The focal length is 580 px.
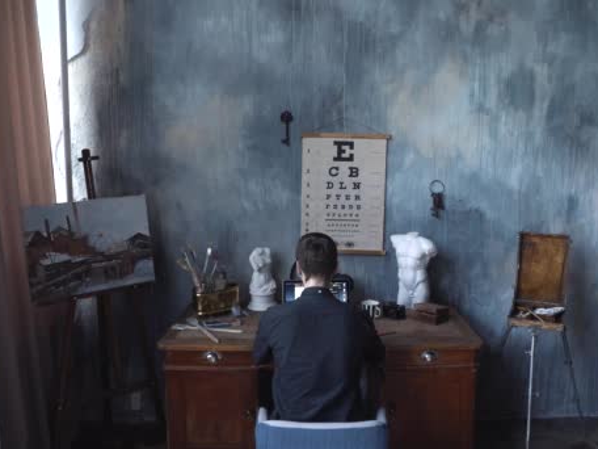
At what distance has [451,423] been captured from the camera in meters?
2.41

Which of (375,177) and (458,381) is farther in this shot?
(375,177)

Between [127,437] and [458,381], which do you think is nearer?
[458,381]

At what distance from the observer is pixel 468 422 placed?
240 cm

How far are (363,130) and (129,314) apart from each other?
1.48 meters

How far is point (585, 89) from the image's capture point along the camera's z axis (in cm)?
283

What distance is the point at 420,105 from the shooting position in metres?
2.82

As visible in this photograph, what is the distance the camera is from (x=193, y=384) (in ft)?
7.77

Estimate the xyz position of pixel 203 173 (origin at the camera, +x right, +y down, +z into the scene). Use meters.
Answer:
(-0.46, -0.25, 2.84)

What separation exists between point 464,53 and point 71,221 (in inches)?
77.7

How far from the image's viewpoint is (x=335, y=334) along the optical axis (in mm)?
1788

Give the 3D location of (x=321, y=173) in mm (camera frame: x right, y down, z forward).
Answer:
(114, -249, 2840)

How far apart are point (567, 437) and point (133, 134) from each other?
2643mm

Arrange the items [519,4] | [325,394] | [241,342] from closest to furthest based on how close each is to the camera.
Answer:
[325,394] → [241,342] → [519,4]

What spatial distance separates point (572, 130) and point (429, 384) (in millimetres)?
1488

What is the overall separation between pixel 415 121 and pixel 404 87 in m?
0.17

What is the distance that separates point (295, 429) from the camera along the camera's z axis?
5.24 ft

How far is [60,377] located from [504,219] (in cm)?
220

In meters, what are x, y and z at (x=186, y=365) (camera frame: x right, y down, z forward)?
(-0.45, 0.57, 2.35)

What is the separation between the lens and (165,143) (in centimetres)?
282

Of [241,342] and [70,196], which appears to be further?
[70,196]

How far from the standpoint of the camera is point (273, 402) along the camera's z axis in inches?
84.3

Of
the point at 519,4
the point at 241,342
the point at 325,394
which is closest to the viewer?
the point at 325,394
